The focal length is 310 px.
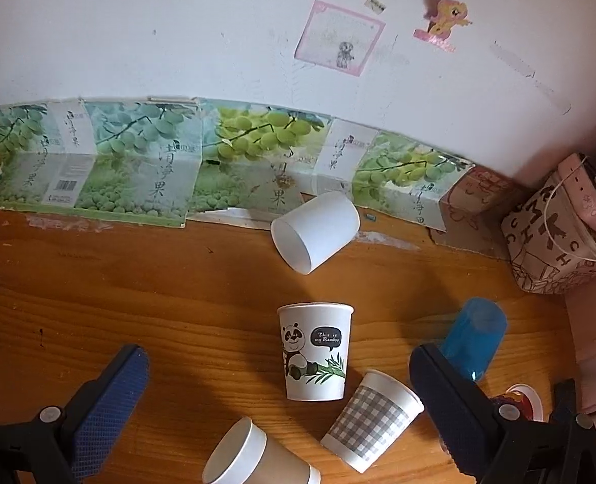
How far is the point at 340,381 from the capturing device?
254mm

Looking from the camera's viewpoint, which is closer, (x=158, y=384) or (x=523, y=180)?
(x=158, y=384)

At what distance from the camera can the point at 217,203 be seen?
374mm

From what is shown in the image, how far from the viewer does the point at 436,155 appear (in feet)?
1.27

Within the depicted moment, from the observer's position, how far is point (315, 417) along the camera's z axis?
0.913ft

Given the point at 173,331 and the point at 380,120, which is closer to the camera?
the point at 173,331

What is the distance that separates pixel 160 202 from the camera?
1.164ft

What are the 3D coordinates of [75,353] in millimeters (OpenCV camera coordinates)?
(-226, 112, 245)

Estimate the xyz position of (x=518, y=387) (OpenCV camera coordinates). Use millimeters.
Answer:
(283, 177, 291)

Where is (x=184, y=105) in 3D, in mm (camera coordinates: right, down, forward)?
(-127, -158, 318)

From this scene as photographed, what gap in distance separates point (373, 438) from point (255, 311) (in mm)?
175

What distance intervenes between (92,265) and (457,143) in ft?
1.57

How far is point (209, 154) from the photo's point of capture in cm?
39.5

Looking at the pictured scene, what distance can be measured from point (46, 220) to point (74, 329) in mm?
156

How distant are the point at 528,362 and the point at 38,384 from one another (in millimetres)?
663

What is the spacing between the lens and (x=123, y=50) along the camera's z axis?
24.8 cm

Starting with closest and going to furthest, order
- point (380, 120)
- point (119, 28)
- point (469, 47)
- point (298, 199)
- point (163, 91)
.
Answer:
point (119, 28), point (469, 47), point (163, 91), point (380, 120), point (298, 199)

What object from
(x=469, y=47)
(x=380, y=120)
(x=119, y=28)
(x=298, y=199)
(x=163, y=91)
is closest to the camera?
(x=119, y=28)

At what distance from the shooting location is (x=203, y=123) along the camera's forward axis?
13.73 inches

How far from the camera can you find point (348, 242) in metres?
0.36

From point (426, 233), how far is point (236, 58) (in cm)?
34.6

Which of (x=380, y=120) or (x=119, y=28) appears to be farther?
(x=380, y=120)

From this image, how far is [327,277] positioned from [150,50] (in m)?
0.32
